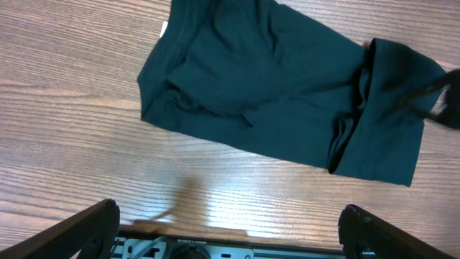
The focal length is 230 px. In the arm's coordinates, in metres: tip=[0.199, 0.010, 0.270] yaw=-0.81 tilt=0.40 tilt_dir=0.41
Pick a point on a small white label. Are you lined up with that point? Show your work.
Small white label: pixel (165, 22)
Going straight down, the gripper lands at: (204, 137)
Gap right in the image ≈ -0.059 m
Gap up in the image ≈ 0.173 m
Image right, in the arm's axes = (cos(yaw), sin(yaw)) = (cos(-0.81), sin(-0.81)) = (0.689, -0.724)
Image up, in the arm's axes = (-sin(yaw), cos(yaw)) = (0.724, 0.689)
Move = gap right × image right + gap up × image up = -0.059 × (0.689, -0.724) + 0.173 × (0.724, 0.689) = (0.085, 0.162) m
New position = tip + move = (0.199, 0.010) + (0.085, 0.162) = (0.284, 0.172) m
Length of the move = √(0.085² + 0.162²) = 0.183 m
Lined up (within 0.02 m)? 0.183 ≥ 0.02, so no
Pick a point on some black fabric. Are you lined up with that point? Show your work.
Black fabric: pixel (259, 83)
Going straight down, the gripper lands at: (204, 137)
Gap right in the image ≈ 0.088 m
Gap up in the image ≈ 0.087 m
Image right, in the arm's axes = (cos(yaw), sin(yaw)) = (cos(-0.81), sin(-0.81)) = (0.689, -0.724)
Image up, in the arm's axes = (-sin(yaw), cos(yaw)) = (0.724, 0.689)
Move = gap right × image right + gap up × image up = 0.088 × (0.689, -0.724) + 0.087 × (0.724, 0.689) = (0.124, -0.004) m
New position = tip + move = (0.199, 0.010) + (0.124, -0.004) = (0.323, 0.006) m
Length of the move = √(0.124² + (-0.004)²) = 0.124 m
Lined up (within 0.02 m)? 0.124 ≥ 0.02, so no
